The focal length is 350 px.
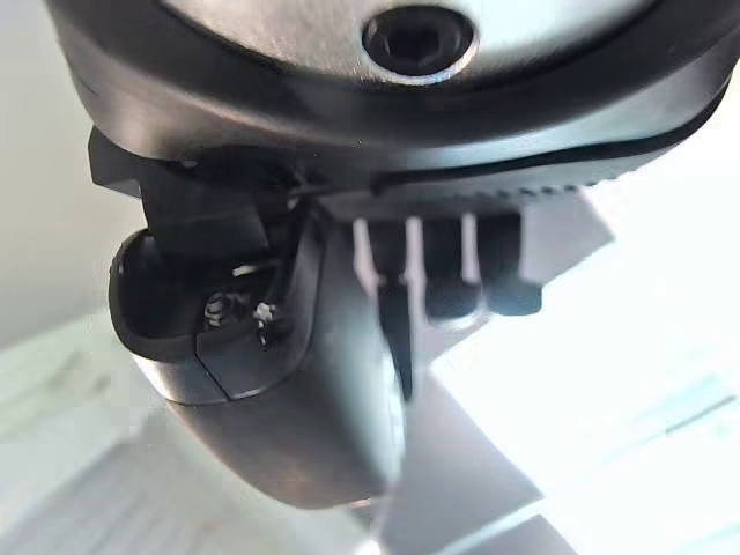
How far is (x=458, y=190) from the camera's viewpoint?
2.48 inches

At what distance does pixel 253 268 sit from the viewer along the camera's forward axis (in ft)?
0.21

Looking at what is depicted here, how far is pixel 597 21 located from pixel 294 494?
4.33 inches

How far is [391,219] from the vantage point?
73 mm

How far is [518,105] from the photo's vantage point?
4.7 cm

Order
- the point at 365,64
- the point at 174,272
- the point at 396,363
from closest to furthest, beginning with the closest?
the point at 365,64 → the point at 174,272 → the point at 396,363

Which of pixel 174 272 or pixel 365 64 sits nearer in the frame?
pixel 365 64

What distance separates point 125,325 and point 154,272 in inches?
0.43

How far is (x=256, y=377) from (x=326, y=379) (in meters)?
0.01

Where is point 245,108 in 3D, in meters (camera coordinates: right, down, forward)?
(-0.017, -0.022, 0.045)

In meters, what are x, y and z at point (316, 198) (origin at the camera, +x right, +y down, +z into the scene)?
(-0.011, -0.015, 0.063)

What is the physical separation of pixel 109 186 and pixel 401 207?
0.05m

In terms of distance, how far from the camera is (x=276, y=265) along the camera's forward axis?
0.06 m

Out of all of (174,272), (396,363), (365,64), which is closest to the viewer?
(365,64)

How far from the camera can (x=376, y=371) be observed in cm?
8.5

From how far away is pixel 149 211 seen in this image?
5.9 centimetres

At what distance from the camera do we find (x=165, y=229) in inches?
2.40

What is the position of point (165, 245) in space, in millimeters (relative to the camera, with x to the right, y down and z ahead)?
(-38, -7, 63)

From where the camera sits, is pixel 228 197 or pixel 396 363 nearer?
pixel 228 197

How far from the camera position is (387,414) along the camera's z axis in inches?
3.59

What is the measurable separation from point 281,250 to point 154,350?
0.03 m

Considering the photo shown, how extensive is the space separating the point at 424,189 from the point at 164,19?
0.137ft

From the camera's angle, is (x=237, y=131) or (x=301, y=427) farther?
(x=301, y=427)
